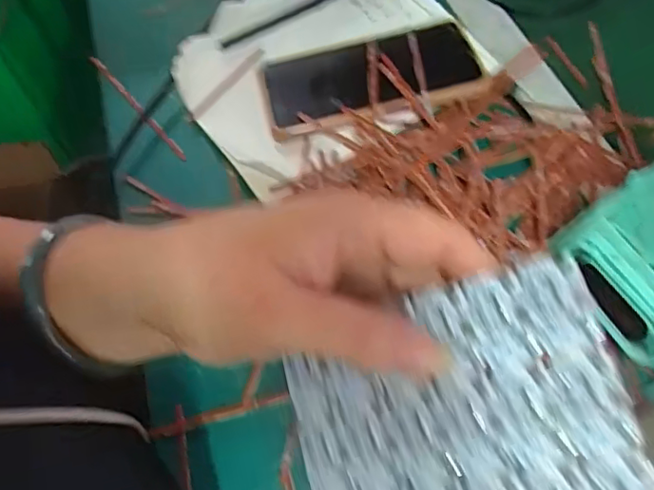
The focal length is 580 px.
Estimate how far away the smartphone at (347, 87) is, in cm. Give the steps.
Edge pixels: (267, 103), (475, 54)
Actual size across the line of sight ≈ 15.9 cm
Size in the image = √((475 − 267)² + (103 − 54)²) = 214 px
Distance from the camera = focal length × actual size ÷ size in the image = 580 × 15.9 ÷ 214 = 43.1 cm
